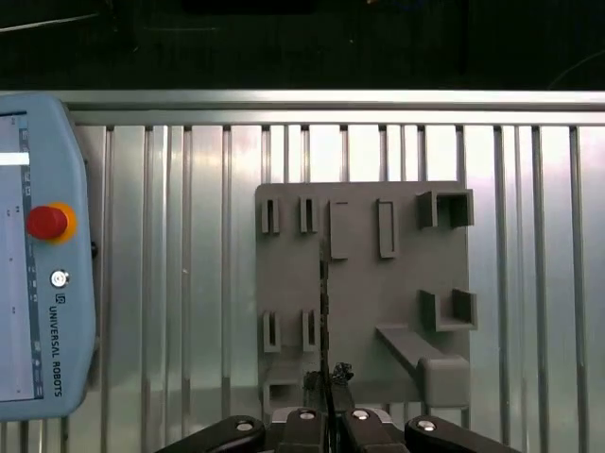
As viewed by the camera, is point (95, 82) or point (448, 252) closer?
point (448, 252)

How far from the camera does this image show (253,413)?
0.37m

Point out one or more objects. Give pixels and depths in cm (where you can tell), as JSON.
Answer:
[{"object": "teach pendant", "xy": [39, 255], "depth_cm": 32.9}, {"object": "ram", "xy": [325, 302]}, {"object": "holder block", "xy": [397, 283], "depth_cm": 36.7}]

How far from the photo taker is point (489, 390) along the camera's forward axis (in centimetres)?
37.2

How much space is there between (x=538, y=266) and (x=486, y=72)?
1.05 m

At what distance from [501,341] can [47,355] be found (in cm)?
42.8

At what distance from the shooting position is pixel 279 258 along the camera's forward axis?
36.8 cm

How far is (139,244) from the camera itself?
1.218 ft

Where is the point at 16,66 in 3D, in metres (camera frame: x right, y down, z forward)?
(-0.915, -0.532, 1.191)

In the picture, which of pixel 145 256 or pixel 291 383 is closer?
pixel 291 383

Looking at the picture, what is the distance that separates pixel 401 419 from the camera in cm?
37.0

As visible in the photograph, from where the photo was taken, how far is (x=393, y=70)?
1.20m

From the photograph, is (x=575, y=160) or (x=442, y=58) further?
(x=442, y=58)

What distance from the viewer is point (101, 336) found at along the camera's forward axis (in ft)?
1.21

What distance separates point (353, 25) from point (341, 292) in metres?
1.13

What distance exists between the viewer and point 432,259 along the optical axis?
0.37 meters

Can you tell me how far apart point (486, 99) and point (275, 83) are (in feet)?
3.03

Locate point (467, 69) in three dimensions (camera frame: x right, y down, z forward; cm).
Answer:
(53.6, -52.5, 119.8)
